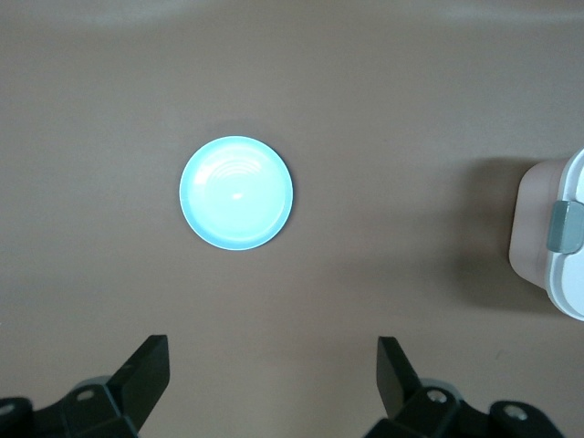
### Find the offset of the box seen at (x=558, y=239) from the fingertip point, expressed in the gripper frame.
13.2 inches right, 0.7 inches up, 10.7 inches forward

